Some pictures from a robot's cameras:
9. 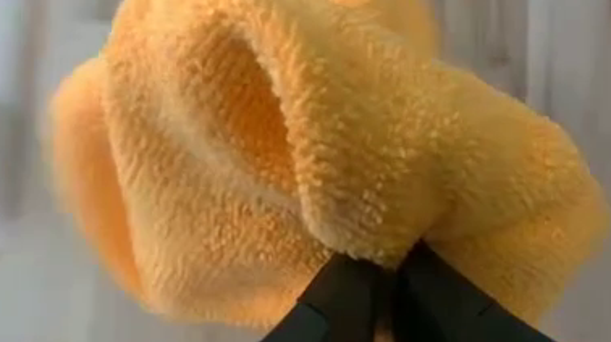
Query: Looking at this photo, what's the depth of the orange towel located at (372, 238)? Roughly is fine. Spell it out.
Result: Nine centimetres.
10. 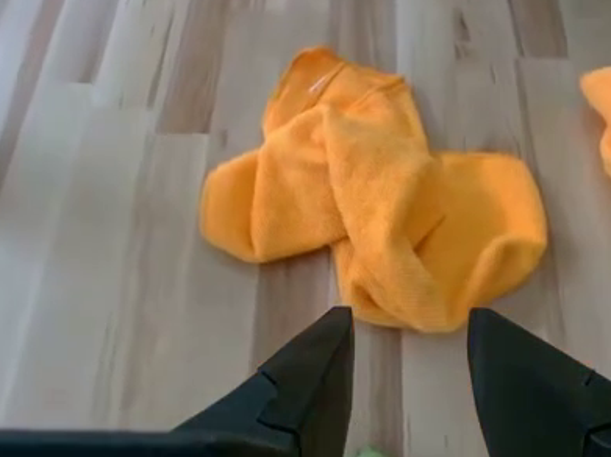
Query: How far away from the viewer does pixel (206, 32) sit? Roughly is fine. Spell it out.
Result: Forty-one centimetres.
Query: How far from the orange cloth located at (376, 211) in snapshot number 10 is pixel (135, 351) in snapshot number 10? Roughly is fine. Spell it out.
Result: Sixteen centimetres.
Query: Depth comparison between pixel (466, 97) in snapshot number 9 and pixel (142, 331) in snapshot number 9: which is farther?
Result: Pixel (142, 331) in snapshot number 9.
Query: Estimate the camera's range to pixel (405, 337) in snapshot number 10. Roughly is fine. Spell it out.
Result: Twenty-nine centimetres.
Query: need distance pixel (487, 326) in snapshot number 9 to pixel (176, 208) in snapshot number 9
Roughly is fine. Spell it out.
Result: Seven centimetres.
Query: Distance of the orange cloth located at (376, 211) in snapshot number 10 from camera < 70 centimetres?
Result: Yes.
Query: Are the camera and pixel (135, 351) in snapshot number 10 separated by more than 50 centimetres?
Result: No.
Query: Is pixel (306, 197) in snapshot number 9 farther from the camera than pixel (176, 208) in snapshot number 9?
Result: No.
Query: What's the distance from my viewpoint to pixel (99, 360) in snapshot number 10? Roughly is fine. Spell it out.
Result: Thirty-one centimetres.
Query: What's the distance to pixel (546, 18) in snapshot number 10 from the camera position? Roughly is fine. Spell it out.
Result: Thirty-eight centimetres.
